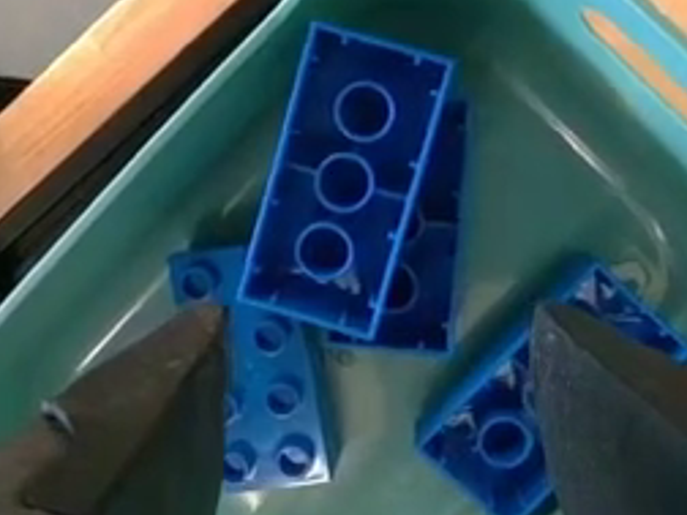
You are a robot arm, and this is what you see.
Input: Of the two, the spot at pixel column 598, row 273 and the spot at pixel column 216, row 423, which is closest to the camera?
Output: the spot at pixel column 216, row 423
Input: Of the two, the spot at pixel column 568, row 224 and the spot at pixel column 219, row 426, which is closest to the camera?
Output: the spot at pixel column 219, row 426
Input: How far does the spot at pixel column 36, row 200 lie from the point of view of this shot?
Output: 23.4 centimetres
